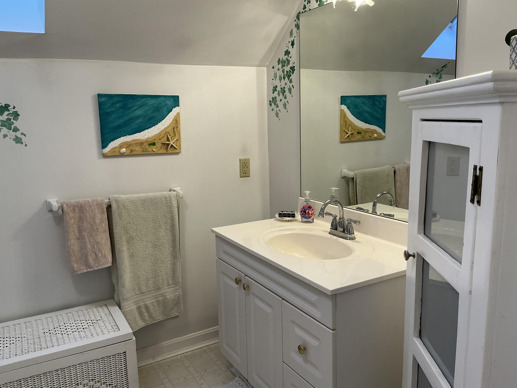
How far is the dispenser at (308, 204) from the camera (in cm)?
213.5
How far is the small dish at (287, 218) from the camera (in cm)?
219.7
